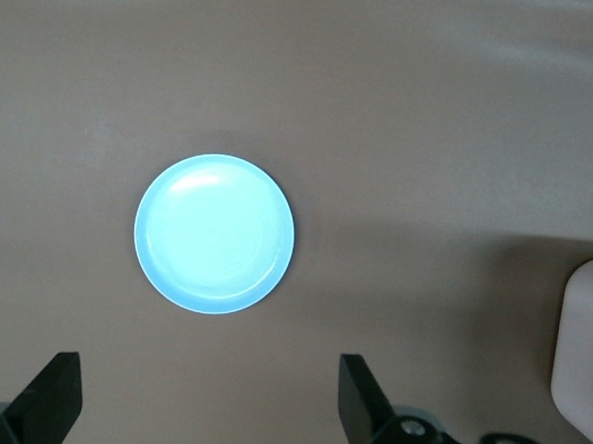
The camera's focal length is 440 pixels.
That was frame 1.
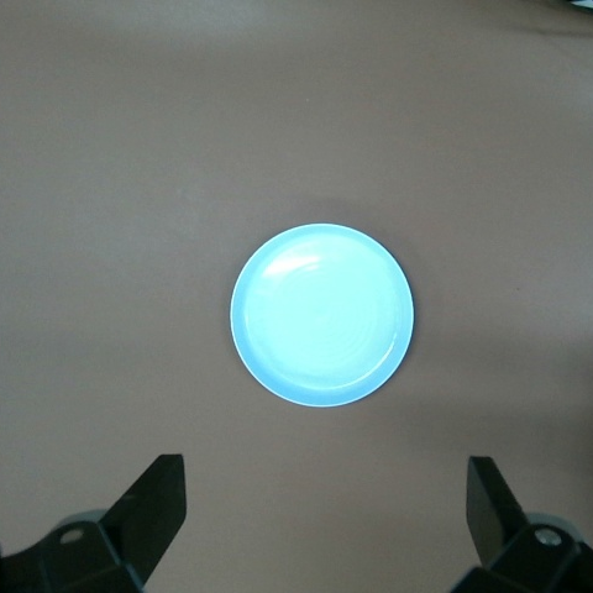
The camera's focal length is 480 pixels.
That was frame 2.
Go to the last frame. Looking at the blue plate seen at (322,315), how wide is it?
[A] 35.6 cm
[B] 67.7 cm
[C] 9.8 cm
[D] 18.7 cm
D
